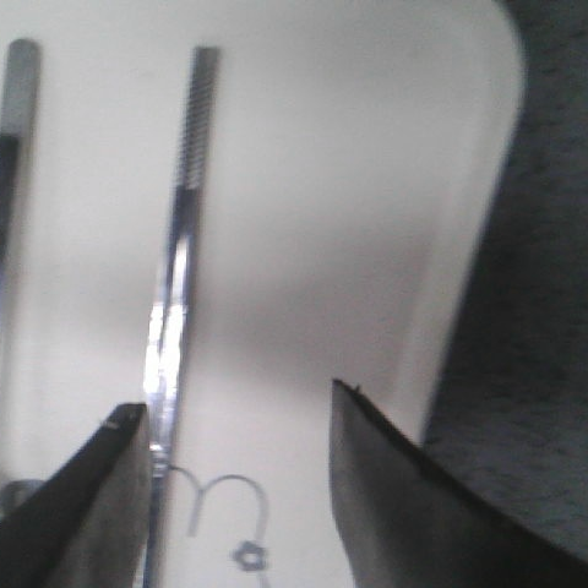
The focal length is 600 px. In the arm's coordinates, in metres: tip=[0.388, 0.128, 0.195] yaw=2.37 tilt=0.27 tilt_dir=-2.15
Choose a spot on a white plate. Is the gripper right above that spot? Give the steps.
White plate: at (365, 113)
Going straight down, the gripper lands at: (258, 357)
Gap right in the image ≈ 0.034 m
Gap up in the image ≈ 0.075 m
Image right, in the arm's axes = (cos(yaw), sin(yaw)) = (cos(2.37), sin(2.37)) = (-0.717, 0.697)
Image up, in the arm's axes = (-sin(yaw), cos(yaw)) = (-0.697, -0.717)
Move = gap right × image right + gap up × image up = 0.034 × (-0.717, 0.697) + 0.075 × (-0.697, -0.717) = (-0.077, -0.030) m
Target = tip + move = (0.388, 0.128) + (-0.077, -0.030) = (0.311, 0.098) m
Length of the move = √((-0.077)² + (-0.030)²) = 0.083 m
Lined up (within 0.02 m)? 0.083 ≥ 0.02, so no
